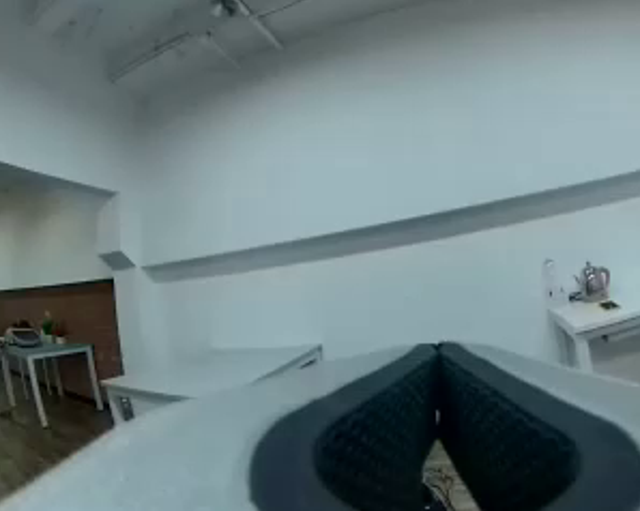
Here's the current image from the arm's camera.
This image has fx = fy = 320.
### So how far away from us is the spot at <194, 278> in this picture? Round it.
~10 feet

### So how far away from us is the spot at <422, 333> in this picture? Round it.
~7 feet

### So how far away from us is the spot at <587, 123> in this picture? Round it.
~5 feet

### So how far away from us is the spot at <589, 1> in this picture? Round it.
~4 feet

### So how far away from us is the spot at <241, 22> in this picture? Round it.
~7 feet

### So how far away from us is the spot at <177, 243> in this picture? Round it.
~9 feet

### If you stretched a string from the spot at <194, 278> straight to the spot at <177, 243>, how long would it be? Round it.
~1 foot

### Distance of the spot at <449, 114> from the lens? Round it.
~6 feet

